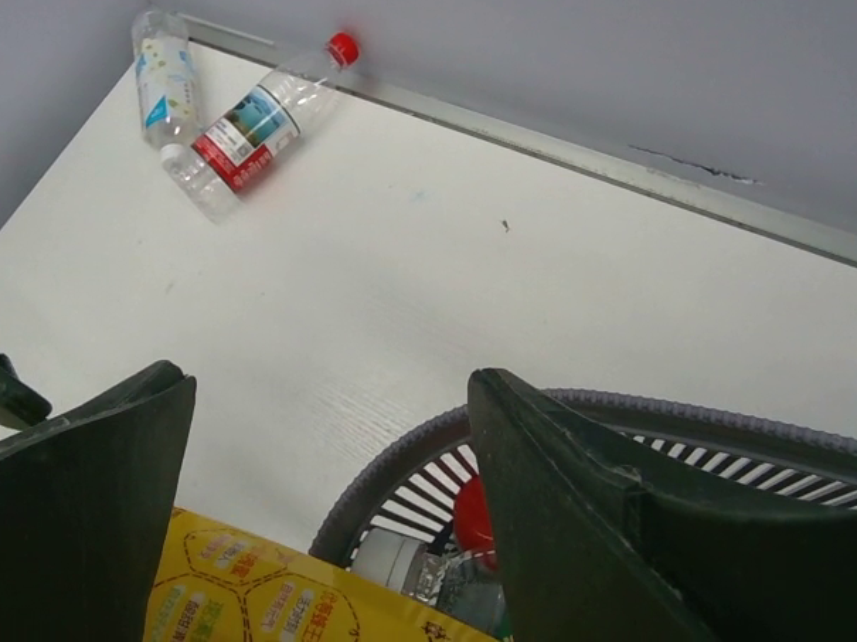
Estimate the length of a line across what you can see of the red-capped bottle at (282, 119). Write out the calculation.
True size ~ 19.8 cm
Edge pixels: (183, 190), (338, 80)
Apparent size = sqrt((338 - 183)**2 + (190 - 80)**2) = 190 px
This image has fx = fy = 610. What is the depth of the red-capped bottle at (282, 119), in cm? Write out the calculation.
Distance from the camera = focal length * true size / apparent size = 610 * 19.8 / 190 = 63.6 cm
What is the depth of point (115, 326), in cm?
61.4
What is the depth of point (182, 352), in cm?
57.7
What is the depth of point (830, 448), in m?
0.149
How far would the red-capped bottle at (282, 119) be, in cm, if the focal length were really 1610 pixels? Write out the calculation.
Distance from the camera = focal length * true size / apparent size = 1610 * 19.8 / 190 = 167.8 cm
